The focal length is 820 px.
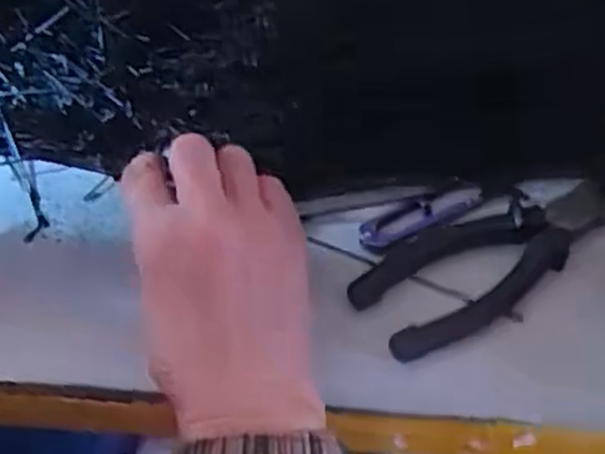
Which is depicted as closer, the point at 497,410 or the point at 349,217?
the point at 497,410

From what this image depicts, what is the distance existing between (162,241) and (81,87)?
7.58 inches

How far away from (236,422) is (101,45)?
0.923ft

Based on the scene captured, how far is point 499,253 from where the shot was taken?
0.396 m

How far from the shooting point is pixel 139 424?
1.261 feet

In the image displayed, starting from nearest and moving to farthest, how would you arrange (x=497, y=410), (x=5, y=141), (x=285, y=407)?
(x=285, y=407)
(x=497, y=410)
(x=5, y=141)

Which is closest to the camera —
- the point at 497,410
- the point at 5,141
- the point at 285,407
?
the point at 285,407

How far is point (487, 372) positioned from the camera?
1.197 ft

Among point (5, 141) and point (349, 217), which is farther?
point (5, 141)

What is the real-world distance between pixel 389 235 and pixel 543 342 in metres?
0.091

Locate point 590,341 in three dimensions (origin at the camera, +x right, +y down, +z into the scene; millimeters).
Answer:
(132, 52, 374)

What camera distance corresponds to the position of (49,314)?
0.417 m

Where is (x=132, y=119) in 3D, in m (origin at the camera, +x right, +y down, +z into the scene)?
(-0.096, -0.061, 0.468)

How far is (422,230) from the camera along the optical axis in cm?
41.7

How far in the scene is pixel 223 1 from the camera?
18.94 inches

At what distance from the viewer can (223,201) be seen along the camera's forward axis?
343 mm

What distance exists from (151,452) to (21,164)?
27.88 inches

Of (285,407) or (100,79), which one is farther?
(100,79)

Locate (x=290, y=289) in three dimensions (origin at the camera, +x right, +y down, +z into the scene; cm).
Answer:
(-0.5, 2.5, 32.9)

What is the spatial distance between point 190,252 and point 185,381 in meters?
0.056

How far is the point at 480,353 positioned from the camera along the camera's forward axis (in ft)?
1.215

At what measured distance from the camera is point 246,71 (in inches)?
17.69

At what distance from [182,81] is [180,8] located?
68 mm
